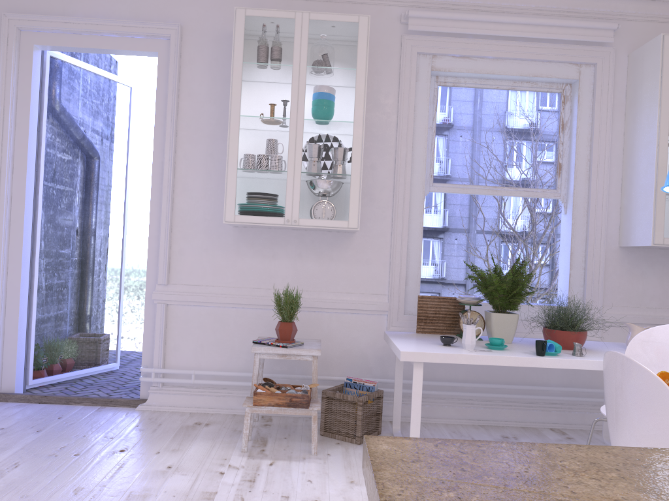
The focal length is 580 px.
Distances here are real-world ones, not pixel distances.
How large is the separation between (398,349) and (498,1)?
2.52 metres

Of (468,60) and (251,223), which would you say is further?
(468,60)

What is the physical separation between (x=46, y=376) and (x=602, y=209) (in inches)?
162

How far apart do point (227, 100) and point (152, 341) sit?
170 centimetres

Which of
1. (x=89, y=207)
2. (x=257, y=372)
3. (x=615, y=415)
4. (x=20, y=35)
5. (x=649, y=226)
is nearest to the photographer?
(x=615, y=415)

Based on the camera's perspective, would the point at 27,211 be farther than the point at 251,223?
Yes

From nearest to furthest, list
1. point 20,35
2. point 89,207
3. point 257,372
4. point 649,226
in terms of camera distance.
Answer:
1. point 257,372
2. point 649,226
3. point 20,35
4. point 89,207

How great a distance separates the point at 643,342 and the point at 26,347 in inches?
151

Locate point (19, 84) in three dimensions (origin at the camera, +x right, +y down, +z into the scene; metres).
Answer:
(-2.11, -1.12, 3.89)

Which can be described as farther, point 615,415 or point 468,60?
point 468,60

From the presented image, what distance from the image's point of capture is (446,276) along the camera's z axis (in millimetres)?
7268

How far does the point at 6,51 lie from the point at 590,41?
3.90 meters

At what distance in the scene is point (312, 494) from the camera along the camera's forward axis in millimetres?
2607

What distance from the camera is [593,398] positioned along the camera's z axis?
387 centimetres

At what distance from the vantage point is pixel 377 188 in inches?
154

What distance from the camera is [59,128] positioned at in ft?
13.9

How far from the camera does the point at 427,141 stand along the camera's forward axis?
395 cm

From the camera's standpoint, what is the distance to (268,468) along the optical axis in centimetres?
289

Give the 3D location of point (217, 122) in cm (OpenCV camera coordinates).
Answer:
(-78, -85, 387)

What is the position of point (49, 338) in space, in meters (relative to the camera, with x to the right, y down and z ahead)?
(-2.08, 0.65, 4.23)

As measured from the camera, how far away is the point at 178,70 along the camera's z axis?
384 centimetres

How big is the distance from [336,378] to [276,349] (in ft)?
2.25

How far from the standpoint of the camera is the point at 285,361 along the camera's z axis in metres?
3.88
